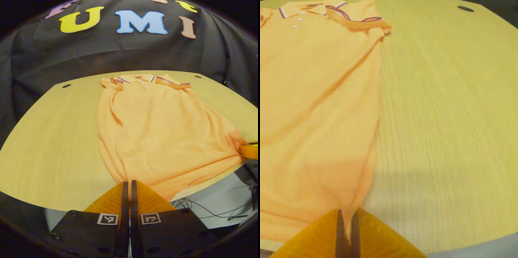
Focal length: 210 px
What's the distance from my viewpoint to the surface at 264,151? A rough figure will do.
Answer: 6 inches.
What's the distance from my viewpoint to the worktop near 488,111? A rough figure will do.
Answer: 9 inches.
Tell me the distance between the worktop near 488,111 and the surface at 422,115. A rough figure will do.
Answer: 4 inches.
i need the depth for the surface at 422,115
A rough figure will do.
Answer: 8 inches.
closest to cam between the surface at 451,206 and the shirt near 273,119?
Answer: The surface at 451,206.
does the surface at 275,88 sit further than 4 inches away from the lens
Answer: Yes.
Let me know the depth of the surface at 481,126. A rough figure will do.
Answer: 8 inches.
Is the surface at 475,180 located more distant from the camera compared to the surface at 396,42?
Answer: No.
